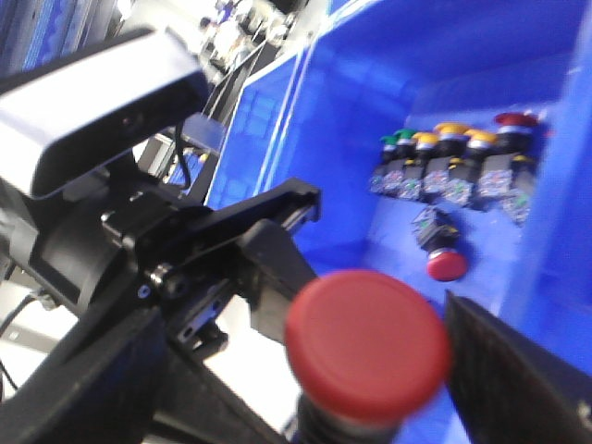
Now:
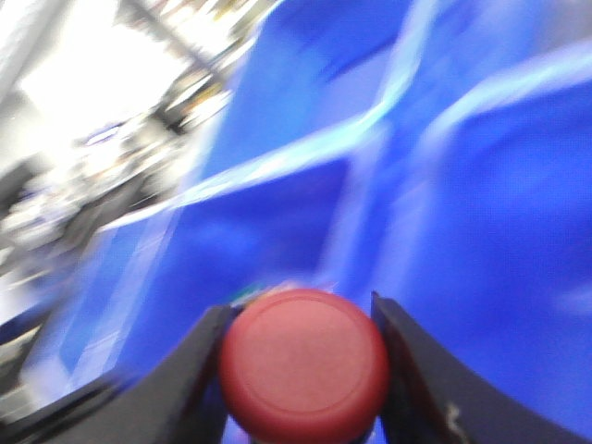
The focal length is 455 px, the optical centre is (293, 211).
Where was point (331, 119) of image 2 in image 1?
out of view
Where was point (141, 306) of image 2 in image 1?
[291, 152]
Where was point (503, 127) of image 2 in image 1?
out of view
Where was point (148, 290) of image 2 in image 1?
[296, 135]
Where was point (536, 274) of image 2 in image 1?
out of view
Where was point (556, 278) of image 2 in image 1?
out of view
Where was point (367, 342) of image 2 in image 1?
moved
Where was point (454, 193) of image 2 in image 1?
out of view
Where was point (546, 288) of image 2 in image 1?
out of view
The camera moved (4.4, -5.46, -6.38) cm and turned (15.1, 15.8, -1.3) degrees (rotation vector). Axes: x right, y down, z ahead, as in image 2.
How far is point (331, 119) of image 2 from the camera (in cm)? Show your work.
Match in image 1: out of view, so can't triangulate
Estimated depth ~ 74.1 cm
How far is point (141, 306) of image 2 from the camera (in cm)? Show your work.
Match in image 1: (291, 152)
Lens distortion: small
Without the rotation = (291, 152) rotated by (-15.1, -15.8, 1.3) degrees = (161, 272)
Shift in y = 272 - 306 = -34 px
Pixels from centre = 272 - 211 = 61 px
Depth = (focal length * move down - pixels from centre * move ahead) / shift = (455 * (-5.46) - 61 * (-6.38)) / (-34) = (-2484.3 - (-389.18)) / (-34) = -2095.12 / (-34) = 61.6 cm
